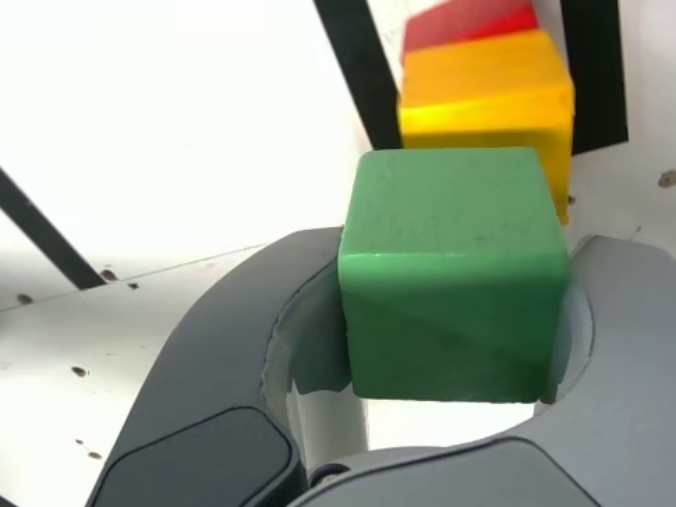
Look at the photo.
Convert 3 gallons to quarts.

3 gallons is equal to 12 quarts.

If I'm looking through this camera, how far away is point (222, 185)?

In camera coordinates, point (222, 185) has a depth of 25.1 cm.

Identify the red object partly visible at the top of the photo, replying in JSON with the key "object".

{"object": "block"}

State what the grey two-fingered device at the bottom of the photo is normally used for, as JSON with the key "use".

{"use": "gripping and holding objects"}

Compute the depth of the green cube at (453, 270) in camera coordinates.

From where the picture was taken, the green cube at (453, 270) is about 9.1 cm away.

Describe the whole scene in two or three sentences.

A grey gripper holds a green block between its fingers above a white surface marked with dark spots and black strips. Just beyond the green block are a yellow block and a red one, the latter partly hidden.

